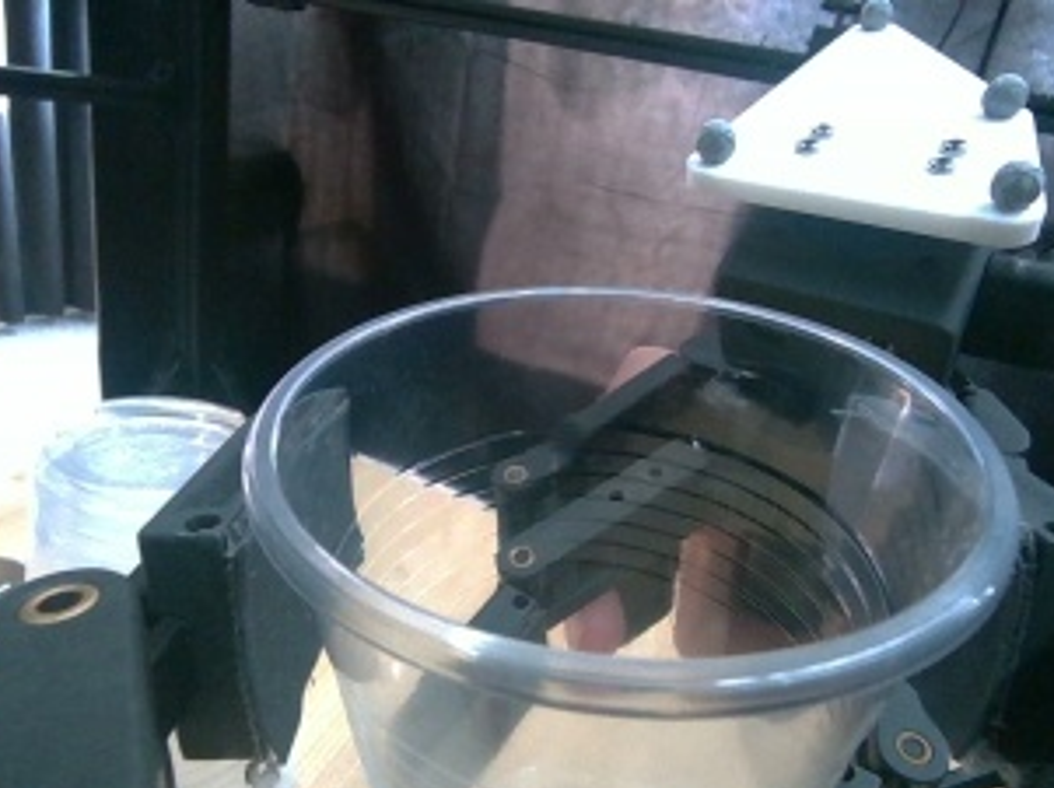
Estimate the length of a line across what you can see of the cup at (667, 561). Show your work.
Physical size ≈ 6.5 cm
Endpoints: (279, 565), (1014, 559)
Size in pixels = sqrt((1014 - 279)^2 + (565 - 559)^2) = 735 px
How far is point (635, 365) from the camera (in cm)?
13.9
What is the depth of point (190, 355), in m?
1.435
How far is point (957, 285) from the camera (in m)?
0.140
